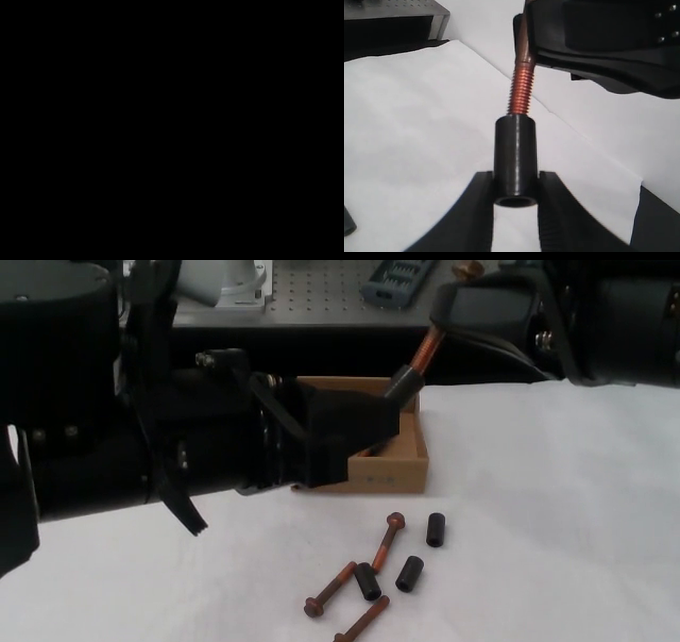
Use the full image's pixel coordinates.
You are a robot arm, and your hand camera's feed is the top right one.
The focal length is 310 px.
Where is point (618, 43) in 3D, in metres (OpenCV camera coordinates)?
(0.043, -0.034, 0.128)

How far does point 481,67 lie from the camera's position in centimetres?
75.1

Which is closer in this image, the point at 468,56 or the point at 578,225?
the point at 578,225

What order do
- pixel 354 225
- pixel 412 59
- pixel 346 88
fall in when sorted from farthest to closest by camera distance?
pixel 412 59
pixel 346 88
pixel 354 225

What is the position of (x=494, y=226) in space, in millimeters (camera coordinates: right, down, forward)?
(-23, 139, 444)

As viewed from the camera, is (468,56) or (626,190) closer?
(626,190)

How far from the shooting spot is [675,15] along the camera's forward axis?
120 millimetres

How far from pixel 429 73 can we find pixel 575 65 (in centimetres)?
55.1

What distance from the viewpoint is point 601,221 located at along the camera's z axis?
547 mm

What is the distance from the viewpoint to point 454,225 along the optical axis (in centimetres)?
8.1

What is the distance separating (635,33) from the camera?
0.127 meters

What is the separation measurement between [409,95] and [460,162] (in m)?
0.164

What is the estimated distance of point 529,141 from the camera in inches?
4.70

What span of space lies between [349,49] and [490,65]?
310 millimetres

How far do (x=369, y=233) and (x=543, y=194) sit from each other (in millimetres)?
325

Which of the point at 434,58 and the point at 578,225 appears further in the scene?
the point at 434,58

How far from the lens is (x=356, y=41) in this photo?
601mm

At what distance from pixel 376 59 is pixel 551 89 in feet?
1.208

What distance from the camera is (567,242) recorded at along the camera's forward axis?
0.241 feet

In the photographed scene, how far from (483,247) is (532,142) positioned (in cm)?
4.3

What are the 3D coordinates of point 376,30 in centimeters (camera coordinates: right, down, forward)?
(-27.1, -19.0, 62.5)

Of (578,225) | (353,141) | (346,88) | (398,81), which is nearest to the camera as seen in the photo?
(578,225)

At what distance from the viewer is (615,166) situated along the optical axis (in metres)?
0.693
